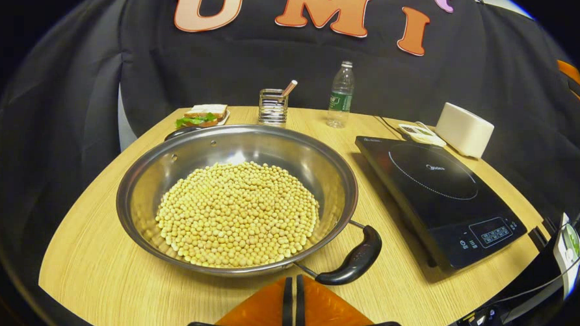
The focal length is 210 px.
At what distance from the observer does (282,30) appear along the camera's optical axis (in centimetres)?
64.6

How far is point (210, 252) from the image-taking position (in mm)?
192

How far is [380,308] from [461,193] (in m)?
0.264

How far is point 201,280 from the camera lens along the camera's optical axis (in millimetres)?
174

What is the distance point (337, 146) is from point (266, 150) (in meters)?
0.211

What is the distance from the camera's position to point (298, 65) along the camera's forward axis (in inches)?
29.35

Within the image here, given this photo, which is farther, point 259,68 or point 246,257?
point 259,68

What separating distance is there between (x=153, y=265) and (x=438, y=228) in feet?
1.155

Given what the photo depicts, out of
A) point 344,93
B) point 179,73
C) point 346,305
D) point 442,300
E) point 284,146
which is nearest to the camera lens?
point 346,305

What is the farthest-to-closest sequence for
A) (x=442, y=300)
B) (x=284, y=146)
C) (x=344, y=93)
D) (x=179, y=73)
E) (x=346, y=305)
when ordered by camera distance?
1. (x=179, y=73)
2. (x=344, y=93)
3. (x=284, y=146)
4. (x=442, y=300)
5. (x=346, y=305)

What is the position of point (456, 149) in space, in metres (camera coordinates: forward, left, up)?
(0.561, -0.587, 0.072)

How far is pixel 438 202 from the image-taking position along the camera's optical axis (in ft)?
0.804

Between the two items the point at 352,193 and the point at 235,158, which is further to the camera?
the point at 235,158

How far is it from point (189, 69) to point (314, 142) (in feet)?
2.429

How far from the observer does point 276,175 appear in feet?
1.064

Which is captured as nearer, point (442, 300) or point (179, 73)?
point (442, 300)

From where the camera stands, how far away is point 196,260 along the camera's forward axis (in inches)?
7.05

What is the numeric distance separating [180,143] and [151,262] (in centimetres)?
20.6

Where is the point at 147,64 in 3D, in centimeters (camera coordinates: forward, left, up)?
(65.0, 62.2, 50.8)

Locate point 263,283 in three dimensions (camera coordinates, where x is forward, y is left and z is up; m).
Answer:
(0.181, 0.028, -0.141)

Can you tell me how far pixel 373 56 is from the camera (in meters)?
0.709

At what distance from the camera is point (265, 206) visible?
26.5 cm

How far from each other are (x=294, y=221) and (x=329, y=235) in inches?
3.52
